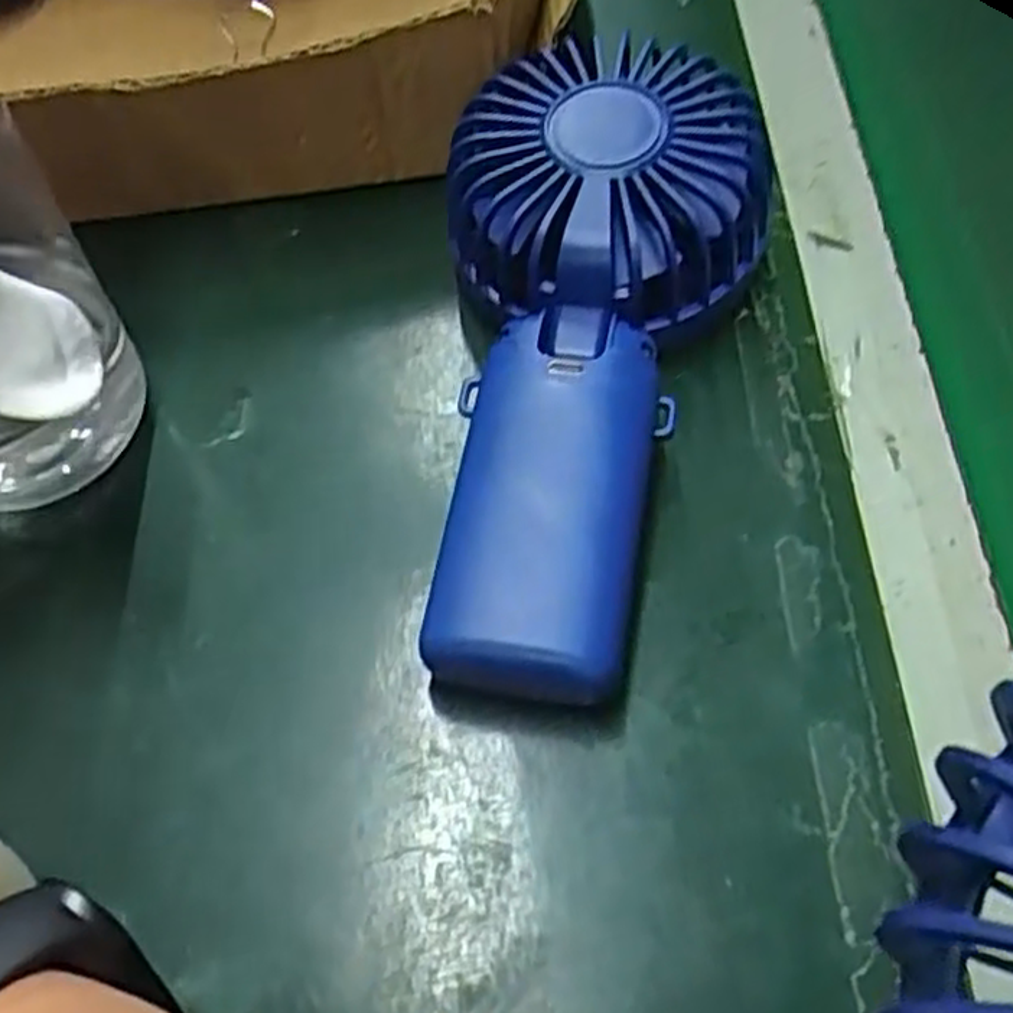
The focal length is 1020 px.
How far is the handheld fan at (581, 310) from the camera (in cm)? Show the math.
Opposite edges: (623, 37), (585, 704)
Actual size ≈ 16.9 cm
Apparent size = √((623 − 585)² + (704 − 37)²) = 668 px
Depth = focal length × actual size ÷ apparent size = 1020 × 16.9 ÷ 668 = 25.8 cm
